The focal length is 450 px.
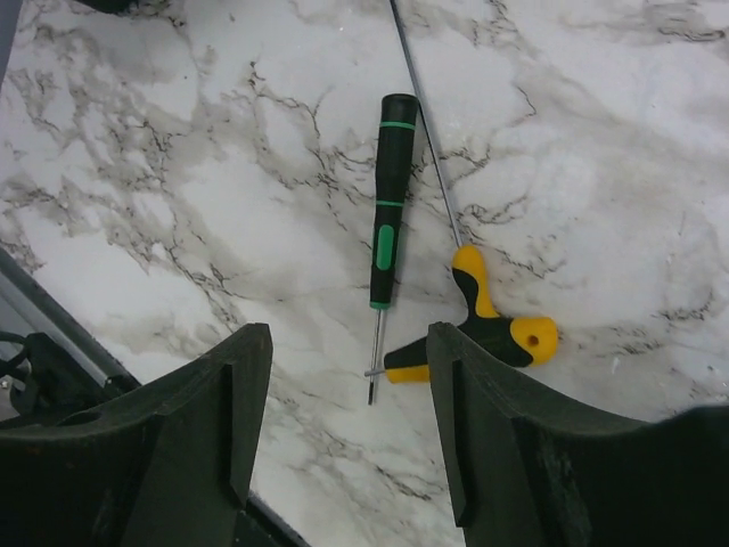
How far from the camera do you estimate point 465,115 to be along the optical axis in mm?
201

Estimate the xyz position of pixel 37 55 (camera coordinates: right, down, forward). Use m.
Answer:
(-0.256, -0.171, 0.342)

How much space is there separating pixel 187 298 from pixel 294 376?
0.091 m

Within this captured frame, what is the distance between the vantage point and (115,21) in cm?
30.2

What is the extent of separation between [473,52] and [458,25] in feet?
0.050

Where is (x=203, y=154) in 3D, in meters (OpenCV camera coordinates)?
(-0.100, -0.074, 0.271)

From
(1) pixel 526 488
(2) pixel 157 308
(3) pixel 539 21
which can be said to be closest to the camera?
(1) pixel 526 488

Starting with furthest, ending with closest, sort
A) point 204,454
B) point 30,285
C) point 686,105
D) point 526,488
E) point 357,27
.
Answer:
point 30,285, point 357,27, point 686,105, point 204,454, point 526,488

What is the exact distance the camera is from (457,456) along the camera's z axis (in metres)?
0.109

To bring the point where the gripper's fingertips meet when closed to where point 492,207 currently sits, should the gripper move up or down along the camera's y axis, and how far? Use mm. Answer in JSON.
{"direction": "up", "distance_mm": 50}

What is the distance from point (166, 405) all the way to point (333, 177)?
0.169 meters

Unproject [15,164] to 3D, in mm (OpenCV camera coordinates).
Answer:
(-288, -91, 361)

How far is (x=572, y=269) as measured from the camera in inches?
7.27

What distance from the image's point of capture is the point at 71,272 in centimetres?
33.3

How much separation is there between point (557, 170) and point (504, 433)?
14.6cm

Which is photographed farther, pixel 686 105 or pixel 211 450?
pixel 686 105

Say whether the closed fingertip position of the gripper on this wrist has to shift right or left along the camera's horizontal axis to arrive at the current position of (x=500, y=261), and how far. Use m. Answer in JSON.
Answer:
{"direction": "right", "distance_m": 0.065}

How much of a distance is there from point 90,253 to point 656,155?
0.349 m

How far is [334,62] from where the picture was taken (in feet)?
0.753

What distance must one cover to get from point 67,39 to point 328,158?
9.76 inches

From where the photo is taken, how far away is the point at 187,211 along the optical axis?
27.9cm

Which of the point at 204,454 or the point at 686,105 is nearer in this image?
the point at 204,454

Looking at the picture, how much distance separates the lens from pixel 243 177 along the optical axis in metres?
0.258

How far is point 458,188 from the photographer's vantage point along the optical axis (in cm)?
20.4

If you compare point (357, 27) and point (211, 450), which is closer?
point (211, 450)

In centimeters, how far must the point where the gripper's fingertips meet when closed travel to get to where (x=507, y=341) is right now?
7.1

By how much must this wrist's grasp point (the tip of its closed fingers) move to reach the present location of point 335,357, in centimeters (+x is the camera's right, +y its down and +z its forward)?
(-1.1, 2.3, 8.7)
